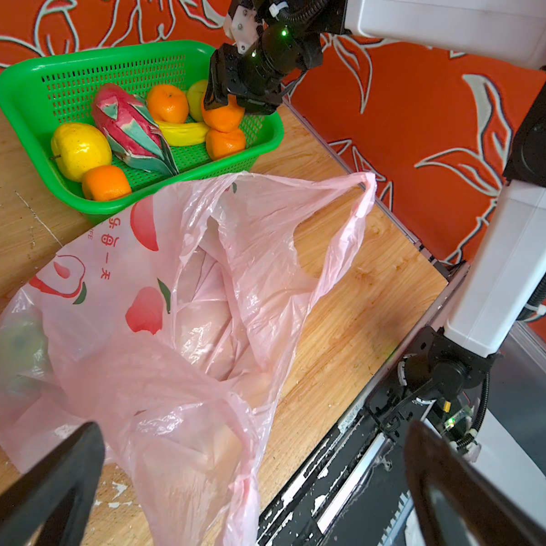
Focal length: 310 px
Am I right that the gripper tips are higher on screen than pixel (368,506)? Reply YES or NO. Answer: YES.
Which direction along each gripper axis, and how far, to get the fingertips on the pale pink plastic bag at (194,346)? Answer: Left 0.074 m, down 0.191 m, forward 0.260 m.
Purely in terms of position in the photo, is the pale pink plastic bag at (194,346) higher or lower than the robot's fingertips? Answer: Higher.
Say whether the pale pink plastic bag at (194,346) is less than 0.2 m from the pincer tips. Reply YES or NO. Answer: NO.
